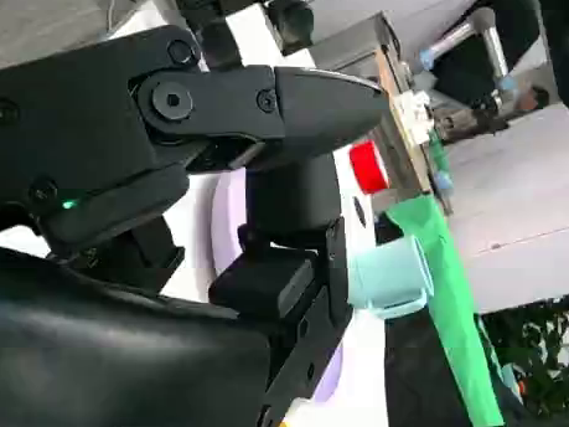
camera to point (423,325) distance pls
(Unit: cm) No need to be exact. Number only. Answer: 96
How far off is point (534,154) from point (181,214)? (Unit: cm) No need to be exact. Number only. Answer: 313
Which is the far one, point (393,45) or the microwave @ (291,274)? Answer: no microwave in view
